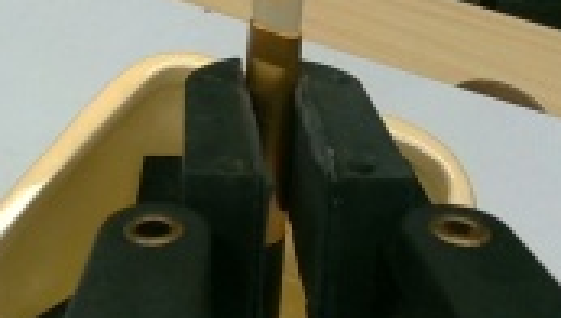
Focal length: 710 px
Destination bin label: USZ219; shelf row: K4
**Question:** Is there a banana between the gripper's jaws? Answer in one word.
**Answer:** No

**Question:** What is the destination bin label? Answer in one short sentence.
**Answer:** The destination bin label is USZ219.

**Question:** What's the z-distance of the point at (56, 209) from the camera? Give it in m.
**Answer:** Somewhere near 0.144 m.

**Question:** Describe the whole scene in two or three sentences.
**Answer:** Two black gripper jaws hold a slim, upright object with a gold-brown section and a pale upper part. Behind and below them is a pale yellow container with a rounded rim, resting on a light grey surface. A piece of light wood-coloured material runs across the upper right.

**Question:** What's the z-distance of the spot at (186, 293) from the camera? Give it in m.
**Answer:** 0.062 m.

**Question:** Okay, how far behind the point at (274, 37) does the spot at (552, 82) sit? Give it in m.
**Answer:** The spot at (552, 82) is farther by 0.268 m.

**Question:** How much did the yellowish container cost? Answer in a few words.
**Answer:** The photo can't show that.

